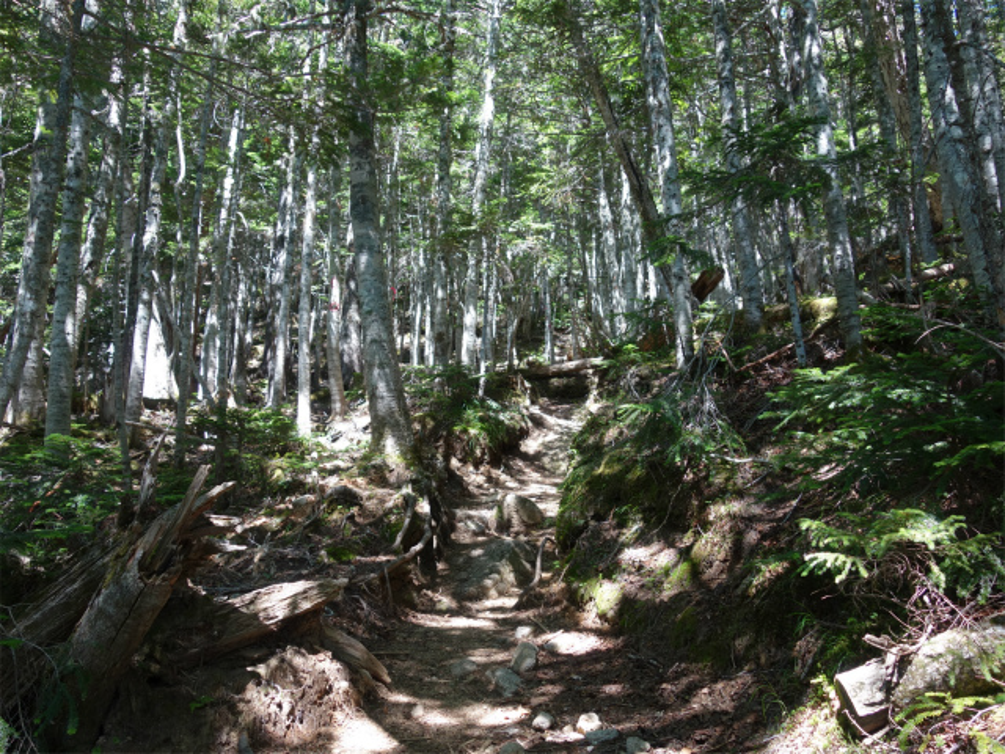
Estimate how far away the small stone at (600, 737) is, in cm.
397.3
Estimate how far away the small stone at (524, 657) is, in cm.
542.6
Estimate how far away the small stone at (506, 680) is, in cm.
511.5
